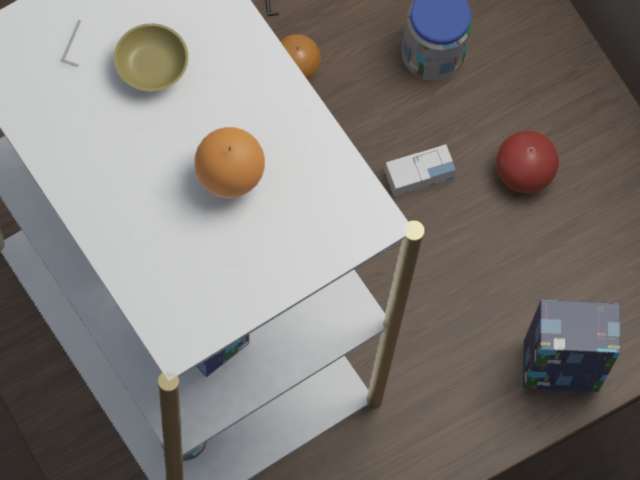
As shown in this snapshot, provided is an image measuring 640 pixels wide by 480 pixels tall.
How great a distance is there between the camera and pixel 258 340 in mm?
2637

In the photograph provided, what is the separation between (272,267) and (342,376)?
0.635m

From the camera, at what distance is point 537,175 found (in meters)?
2.999

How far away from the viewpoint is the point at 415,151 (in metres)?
3.073

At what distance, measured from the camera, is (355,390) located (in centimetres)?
294.6

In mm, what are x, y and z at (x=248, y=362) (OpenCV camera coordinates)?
(-82, 140, 2628)

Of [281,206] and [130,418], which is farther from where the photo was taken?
[130,418]

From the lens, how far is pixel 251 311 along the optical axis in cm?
232.1

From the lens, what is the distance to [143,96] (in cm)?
239.7

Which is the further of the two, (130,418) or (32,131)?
(130,418)

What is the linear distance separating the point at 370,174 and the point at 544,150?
670 mm

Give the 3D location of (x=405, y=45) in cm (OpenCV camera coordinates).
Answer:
(11.4, -26.0, 307.0)

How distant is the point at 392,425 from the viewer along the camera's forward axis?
9.650 feet

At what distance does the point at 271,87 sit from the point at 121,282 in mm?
265

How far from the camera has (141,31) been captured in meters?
2.406

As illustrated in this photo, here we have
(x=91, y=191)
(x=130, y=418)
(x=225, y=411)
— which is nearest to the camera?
(x=91, y=191)

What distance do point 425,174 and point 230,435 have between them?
1.420 feet
